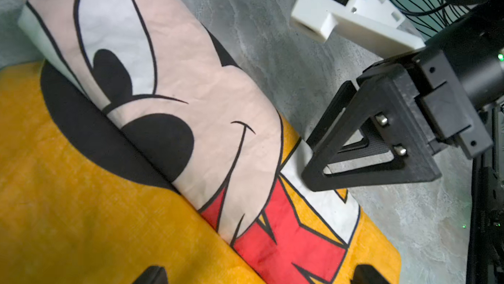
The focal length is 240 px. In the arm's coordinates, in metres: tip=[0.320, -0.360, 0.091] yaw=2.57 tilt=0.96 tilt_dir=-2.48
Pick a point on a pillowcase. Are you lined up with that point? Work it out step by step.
Pillowcase: pixel (28, 218)
Where the gripper would land, going straight down: (215, 266)
Gap right in the image ≈ -0.096 m
Gap up in the image ≈ 0.022 m
Image right, in the arm's axes = (cos(yaw), sin(yaw)) = (cos(2.57), sin(2.57)) = (-0.841, 0.541)
Image up, in the arm's axes = (-sin(yaw), cos(yaw)) = (-0.541, -0.841)
Move = gap right × image right + gap up × image up = -0.096 × (-0.841, 0.541) + 0.022 × (-0.541, -0.841) = (0.069, -0.070) m
New position = tip + move = (0.320, -0.360) + (0.069, -0.070) = (0.389, -0.430) m
Distance to move = √(0.069² + (-0.070)²) = 0.098 m
Lined up (within 0.02 m)? 0.098 ≥ 0.02, so no
